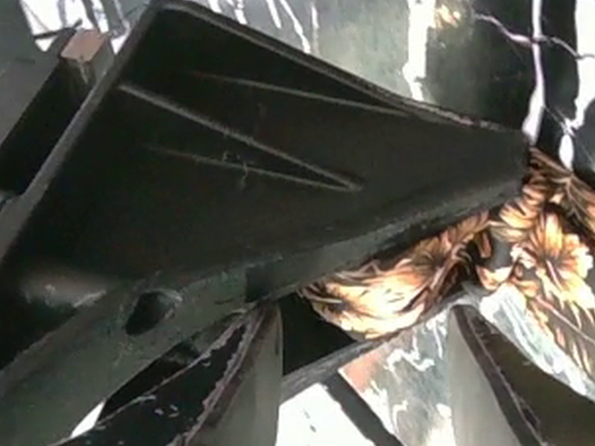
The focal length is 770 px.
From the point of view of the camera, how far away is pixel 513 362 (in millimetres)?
109

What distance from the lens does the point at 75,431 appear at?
12.7 cm

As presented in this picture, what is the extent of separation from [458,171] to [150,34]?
0.064 meters

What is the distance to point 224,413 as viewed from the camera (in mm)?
93

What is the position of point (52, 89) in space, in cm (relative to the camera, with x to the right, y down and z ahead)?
(-4.6, -2.5, 15.0)

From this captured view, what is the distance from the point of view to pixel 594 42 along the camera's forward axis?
12.6 cm

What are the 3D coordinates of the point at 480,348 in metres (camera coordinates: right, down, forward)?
(0.028, 0.019, 0.116)

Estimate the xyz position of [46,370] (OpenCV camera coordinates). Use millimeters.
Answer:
(-36, 21, 114)

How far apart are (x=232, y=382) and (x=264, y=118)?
0.203ft

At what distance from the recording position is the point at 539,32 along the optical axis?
136 mm

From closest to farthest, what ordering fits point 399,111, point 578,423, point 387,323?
point 578,423 → point 399,111 → point 387,323

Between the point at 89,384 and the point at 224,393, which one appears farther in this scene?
the point at 89,384

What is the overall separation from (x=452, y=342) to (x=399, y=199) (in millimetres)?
28

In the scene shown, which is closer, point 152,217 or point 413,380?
point 152,217

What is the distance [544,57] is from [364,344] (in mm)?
78

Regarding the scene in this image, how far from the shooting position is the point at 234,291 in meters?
0.133

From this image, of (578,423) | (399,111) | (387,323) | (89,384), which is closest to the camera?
(578,423)

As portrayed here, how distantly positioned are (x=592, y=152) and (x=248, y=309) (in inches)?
2.77

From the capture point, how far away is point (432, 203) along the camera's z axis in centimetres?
14.0

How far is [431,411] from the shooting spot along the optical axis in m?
0.291

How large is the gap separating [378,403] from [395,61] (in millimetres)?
201

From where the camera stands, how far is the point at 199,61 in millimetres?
156

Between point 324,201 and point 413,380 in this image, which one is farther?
point 413,380
